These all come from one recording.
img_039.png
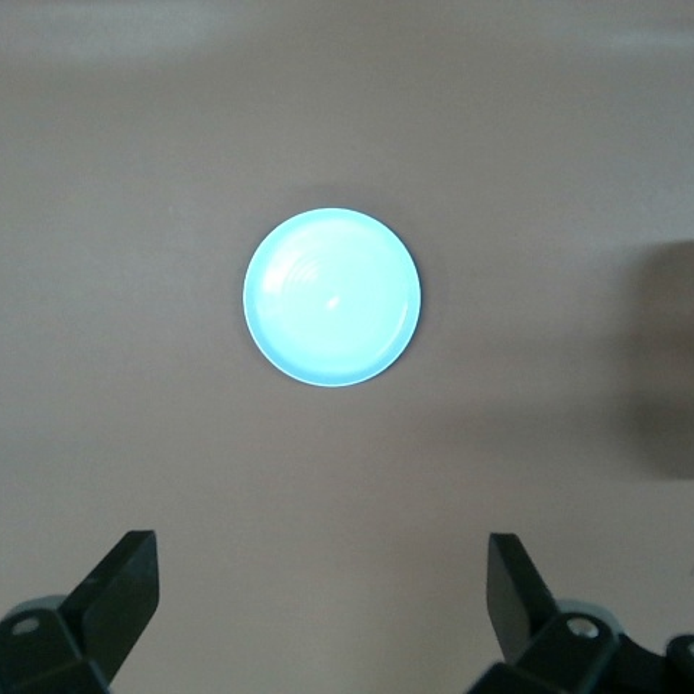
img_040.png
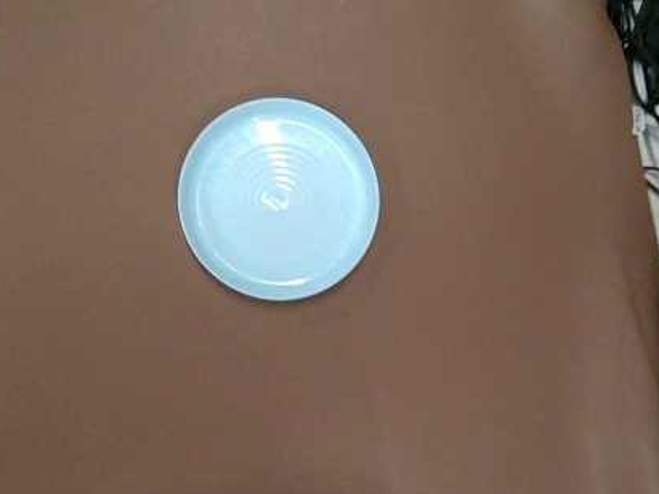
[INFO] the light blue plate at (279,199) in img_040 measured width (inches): 7.4
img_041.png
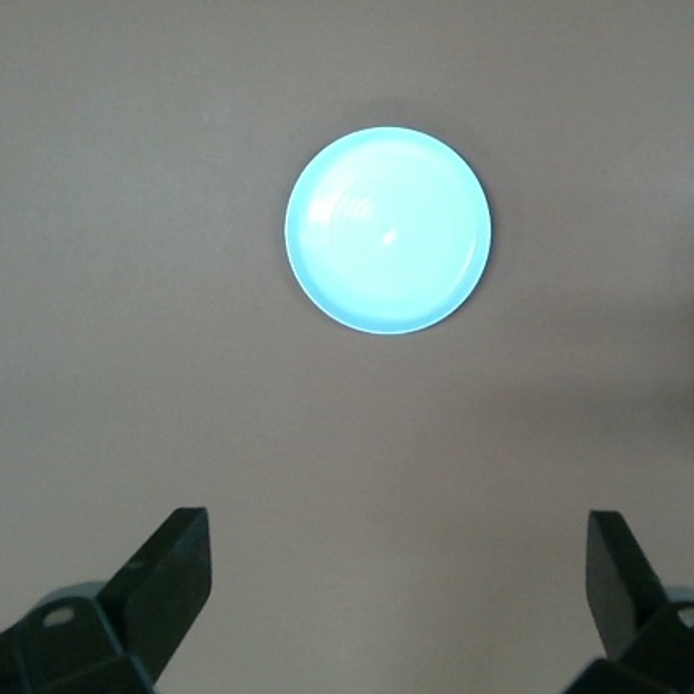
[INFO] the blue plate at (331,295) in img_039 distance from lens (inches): 23.5
